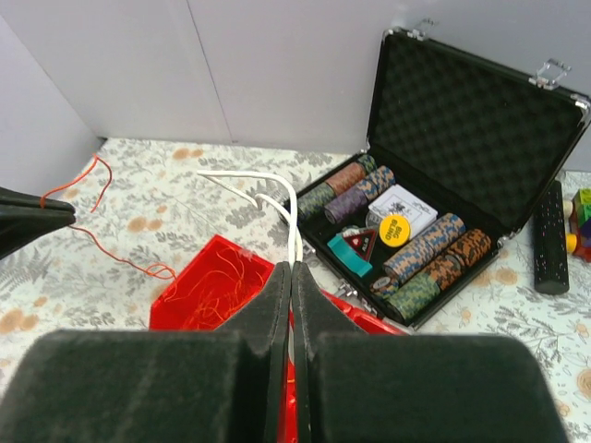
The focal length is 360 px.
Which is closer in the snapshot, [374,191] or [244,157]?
[374,191]

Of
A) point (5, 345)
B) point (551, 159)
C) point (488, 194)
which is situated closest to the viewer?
point (551, 159)

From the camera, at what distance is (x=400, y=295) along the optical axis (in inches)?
18.99

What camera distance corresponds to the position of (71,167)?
2.921 ft

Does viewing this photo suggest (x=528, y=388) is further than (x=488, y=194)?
No

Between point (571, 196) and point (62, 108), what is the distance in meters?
1.059

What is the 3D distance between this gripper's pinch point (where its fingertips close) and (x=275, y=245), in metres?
0.476

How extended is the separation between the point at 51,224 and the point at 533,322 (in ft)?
1.840

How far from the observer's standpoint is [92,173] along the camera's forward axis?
83.8cm

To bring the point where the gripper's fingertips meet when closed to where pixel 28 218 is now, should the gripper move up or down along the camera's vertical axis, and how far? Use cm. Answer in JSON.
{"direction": "up", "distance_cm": 2.5}

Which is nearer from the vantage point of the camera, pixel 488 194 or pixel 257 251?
pixel 488 194

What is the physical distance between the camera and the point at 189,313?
1.838ft

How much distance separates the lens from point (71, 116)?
0.873 m

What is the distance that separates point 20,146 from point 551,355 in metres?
1.022

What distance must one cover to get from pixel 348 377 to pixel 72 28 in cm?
88.3

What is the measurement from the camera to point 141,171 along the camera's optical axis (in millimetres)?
813

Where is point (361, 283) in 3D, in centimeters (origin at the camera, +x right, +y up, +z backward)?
(9.2, -8.2, -51.0)

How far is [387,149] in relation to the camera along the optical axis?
25.63 inches

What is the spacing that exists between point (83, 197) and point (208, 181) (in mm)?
290

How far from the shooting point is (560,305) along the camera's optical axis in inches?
19.02

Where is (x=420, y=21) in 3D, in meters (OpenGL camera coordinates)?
(0.181, 0.296, -0.520)

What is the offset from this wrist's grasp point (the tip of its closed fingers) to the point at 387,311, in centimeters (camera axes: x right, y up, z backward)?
(12.2, -9.5, -33.0)

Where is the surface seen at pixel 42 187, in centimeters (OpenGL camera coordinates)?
(-58.4, 8.7, -82.5)

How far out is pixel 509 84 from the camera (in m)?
0.429

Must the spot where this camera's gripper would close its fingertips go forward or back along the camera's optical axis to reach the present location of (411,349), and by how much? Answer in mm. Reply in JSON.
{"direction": "back", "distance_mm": 116}

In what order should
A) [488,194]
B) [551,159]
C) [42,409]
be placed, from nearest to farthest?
[42,409]
[551,159]
[488,194]

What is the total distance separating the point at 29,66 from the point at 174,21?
1.271 feet
